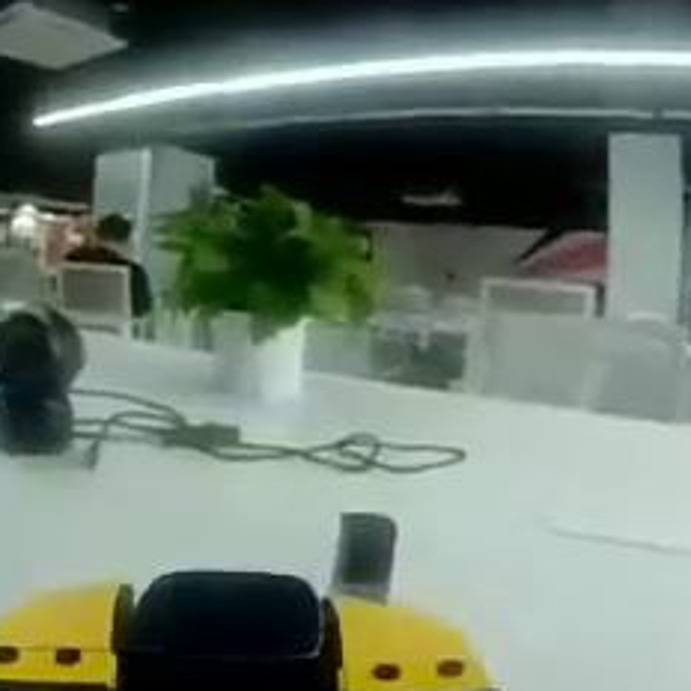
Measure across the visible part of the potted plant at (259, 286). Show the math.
Actual span ≈ 24.5 cm
Opposite edges: (209, 320), (351, 226)
Span in pixels = √((351 - 209)² + (320 - 226)²) = 170 px
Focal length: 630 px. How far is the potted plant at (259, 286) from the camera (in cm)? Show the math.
Depth = focal length × actual span / span in pixels = 630 × 24.5 / 170 = 90.8 cm
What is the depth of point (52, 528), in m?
0.405
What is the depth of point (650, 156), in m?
4.276
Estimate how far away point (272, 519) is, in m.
0.470
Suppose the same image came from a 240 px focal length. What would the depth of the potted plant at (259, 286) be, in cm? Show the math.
Depth = focal length × actual span / span in pixels = 240 × 24.5 / 170 = 34.6 cm
